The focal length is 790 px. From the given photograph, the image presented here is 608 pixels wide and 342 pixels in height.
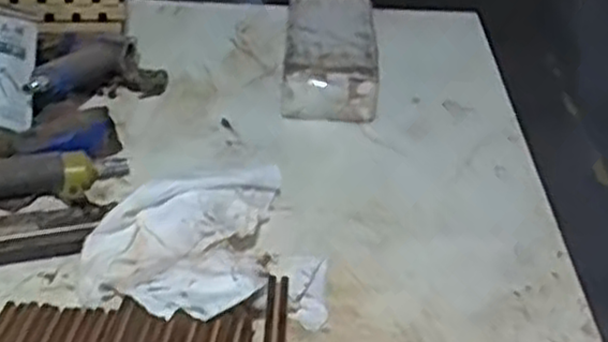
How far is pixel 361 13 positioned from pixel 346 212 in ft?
1.088

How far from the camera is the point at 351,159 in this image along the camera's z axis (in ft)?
2.776

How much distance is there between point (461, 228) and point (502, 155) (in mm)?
157

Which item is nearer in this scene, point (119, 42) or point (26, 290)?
point (26, 290)

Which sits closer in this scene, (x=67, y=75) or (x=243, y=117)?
(x=67, y=75)

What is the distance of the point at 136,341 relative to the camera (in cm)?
52.1

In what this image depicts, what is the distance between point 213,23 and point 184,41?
5.6 centimetres

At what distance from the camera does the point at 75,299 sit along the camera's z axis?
632 mm

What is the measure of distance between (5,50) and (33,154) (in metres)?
0.142

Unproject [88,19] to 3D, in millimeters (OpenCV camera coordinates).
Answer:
(-266, -186, 964)

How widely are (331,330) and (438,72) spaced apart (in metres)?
0.422

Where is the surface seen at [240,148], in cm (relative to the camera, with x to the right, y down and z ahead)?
(-6.7, -2.4, 83.3)

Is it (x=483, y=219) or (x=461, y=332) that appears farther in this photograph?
(x=483, y=219)

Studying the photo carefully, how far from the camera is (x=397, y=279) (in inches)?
26.60

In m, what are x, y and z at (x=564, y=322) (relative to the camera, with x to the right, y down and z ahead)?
(0.213, 0.124, 0.652)

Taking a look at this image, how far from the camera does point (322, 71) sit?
85.7cm

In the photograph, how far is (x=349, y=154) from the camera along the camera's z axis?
85.1cm

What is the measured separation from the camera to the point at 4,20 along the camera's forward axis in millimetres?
817

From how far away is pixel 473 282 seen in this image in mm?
675

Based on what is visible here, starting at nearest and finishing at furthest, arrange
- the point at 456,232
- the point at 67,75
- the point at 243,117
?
the point at 456,232
the point at 67,75
the point at 243,117

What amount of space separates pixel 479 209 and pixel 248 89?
0.341m

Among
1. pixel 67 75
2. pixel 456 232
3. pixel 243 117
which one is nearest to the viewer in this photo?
pixel 456 232

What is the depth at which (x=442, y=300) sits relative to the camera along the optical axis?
655 mm
